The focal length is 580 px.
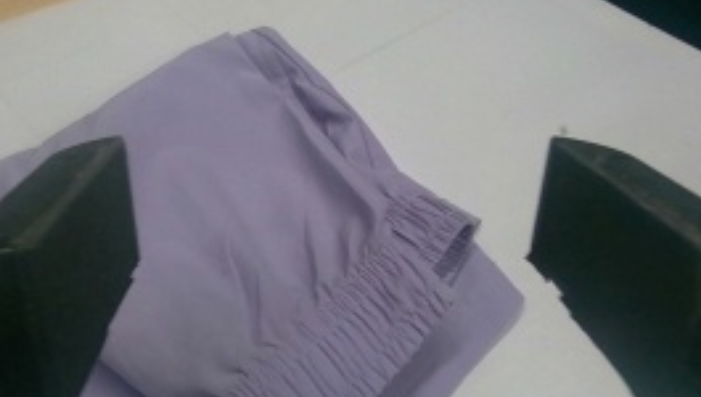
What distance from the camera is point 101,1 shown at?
0.361m

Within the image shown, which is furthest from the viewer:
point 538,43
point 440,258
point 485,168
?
point 538,43

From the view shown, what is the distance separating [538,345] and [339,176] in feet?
0.377

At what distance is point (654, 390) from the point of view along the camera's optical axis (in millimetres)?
83

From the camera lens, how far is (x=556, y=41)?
0.418 m

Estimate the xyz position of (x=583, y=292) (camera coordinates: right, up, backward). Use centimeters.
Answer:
(3.7, -1.5, -9.5)

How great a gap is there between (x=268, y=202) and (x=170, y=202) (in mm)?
43

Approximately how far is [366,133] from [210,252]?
106 millimetres

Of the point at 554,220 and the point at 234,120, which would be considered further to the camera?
the point at 234,120

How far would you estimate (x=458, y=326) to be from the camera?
9.86 inches

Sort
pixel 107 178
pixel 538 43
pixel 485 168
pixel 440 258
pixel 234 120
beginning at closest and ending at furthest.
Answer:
pixel 107 178 → pixel 440 258 → pixel 234 120 → pixel 485 168 → pixel 538 43

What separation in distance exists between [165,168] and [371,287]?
112mm

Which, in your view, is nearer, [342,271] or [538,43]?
[342,271]

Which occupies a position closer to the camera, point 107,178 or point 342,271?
point 107,178

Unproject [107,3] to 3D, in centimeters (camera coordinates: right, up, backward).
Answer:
(-15.6, 12.5, -35.9)

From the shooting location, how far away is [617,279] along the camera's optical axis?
0.291ft

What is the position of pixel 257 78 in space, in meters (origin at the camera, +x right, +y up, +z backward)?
(-0.051, 0.065, -0.310)

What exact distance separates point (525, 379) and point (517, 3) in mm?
302

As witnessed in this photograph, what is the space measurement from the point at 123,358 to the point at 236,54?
18.4 centimetres

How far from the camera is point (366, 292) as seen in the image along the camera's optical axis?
225 mm

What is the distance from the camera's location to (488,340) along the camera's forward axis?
0.251 metres

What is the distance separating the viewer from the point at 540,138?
0.345 metres

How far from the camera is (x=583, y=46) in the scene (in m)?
0.418
